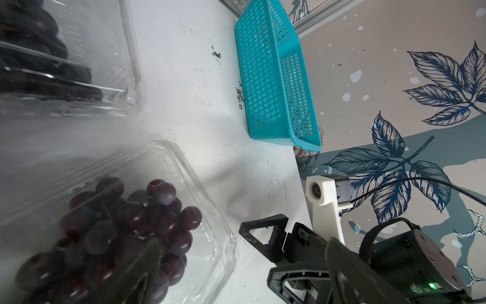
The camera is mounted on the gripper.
Forward distance along the gripper's axis, fingertips to the turquoise basket at pixel [281, 113]?
A) 0.246 m
B) 0.506 m
C) 0.058 m
D) 0.119 m
Answer: A) 0.246 m
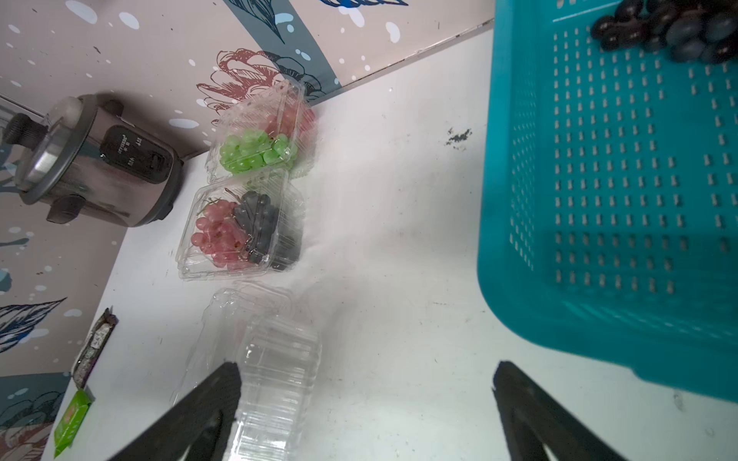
Forward distance along the gripper's axis, fingertips to the container at pixel [242, 237]?
A) 0.120 m
B) 0.233 m
Answer: B) 0.233 m
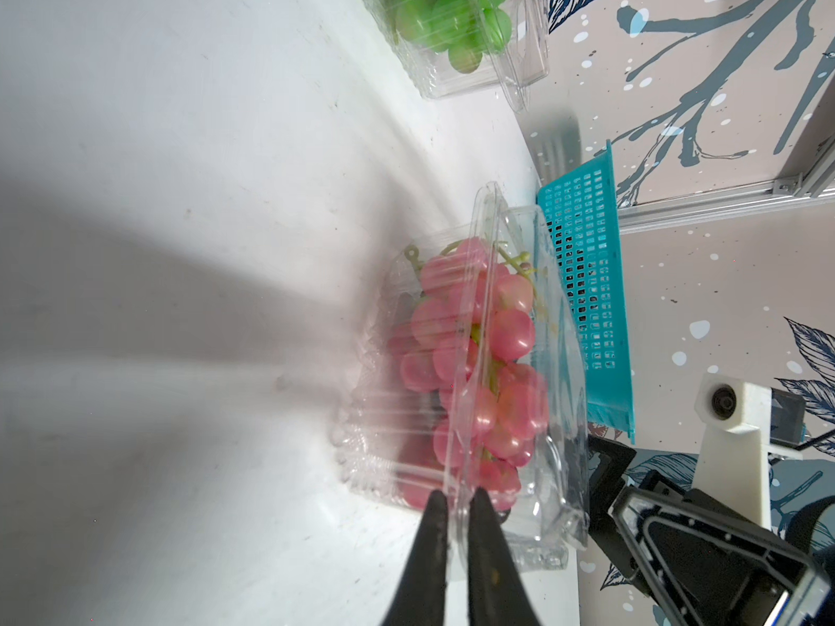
Forward distance along the gripper's axis, fingertips to the container at pixel [466, 41]?
A) 0.086 m
B) 0.152 m
Answer: B) 0.152 m
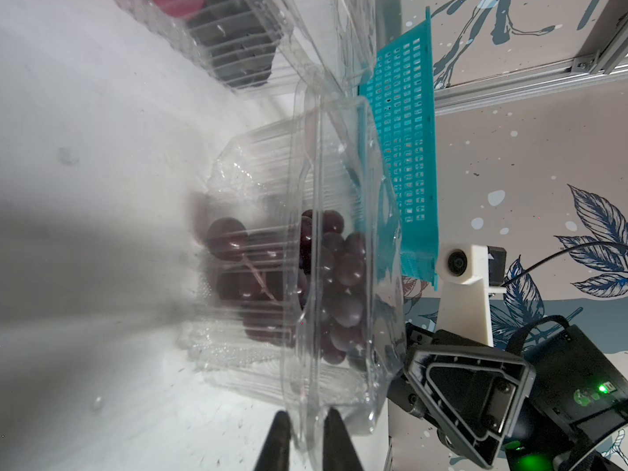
Forward distance along the gripper's axis, fingertips to the turquoise basket at pixel [396, 90]?
A) 0.405 m
B) 0.750 m
Answer: A) 0.405 m
